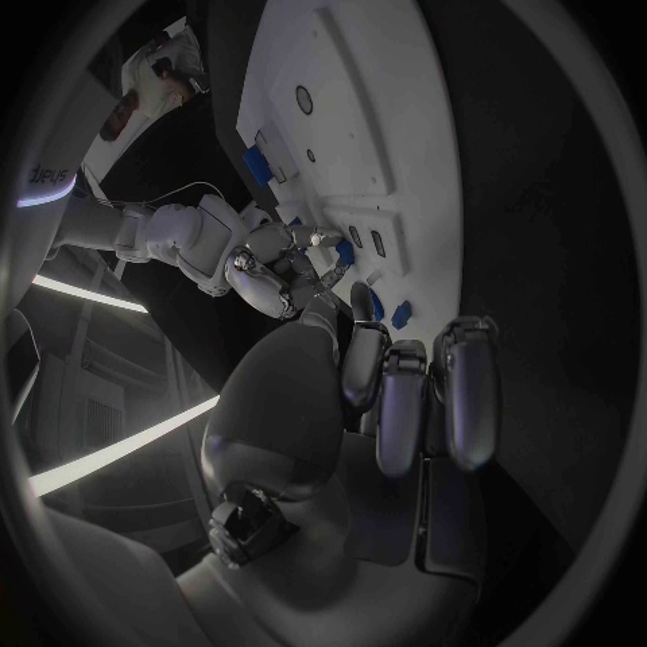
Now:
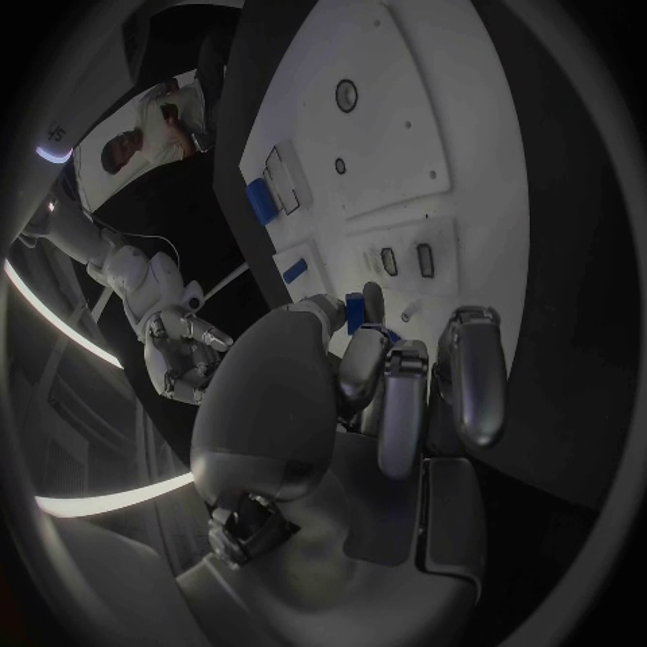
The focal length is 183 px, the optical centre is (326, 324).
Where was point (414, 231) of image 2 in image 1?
[368, 219]
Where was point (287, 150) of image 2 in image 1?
[271, 130]
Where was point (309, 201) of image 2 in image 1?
[296, 173]
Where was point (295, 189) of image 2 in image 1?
[281, 166]
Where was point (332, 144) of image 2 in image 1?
[301, 137]
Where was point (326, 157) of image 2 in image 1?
[300, 145]
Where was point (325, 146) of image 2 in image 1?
[298, 136]
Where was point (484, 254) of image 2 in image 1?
[423, 248]
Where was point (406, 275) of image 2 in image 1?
[367, 250]
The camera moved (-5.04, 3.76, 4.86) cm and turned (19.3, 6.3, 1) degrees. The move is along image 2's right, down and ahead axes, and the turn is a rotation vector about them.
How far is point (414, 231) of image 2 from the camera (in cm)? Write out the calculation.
Match in image 1: (368, 219)
Lens distortion: too large to triangulate
Depth by eye ≈ 12.7 cm
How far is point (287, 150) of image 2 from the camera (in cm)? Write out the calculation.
Match in image 1: (271, 130)
Lens distortion: too large to triangulate
Depth by eye ≈ 17.6 cm
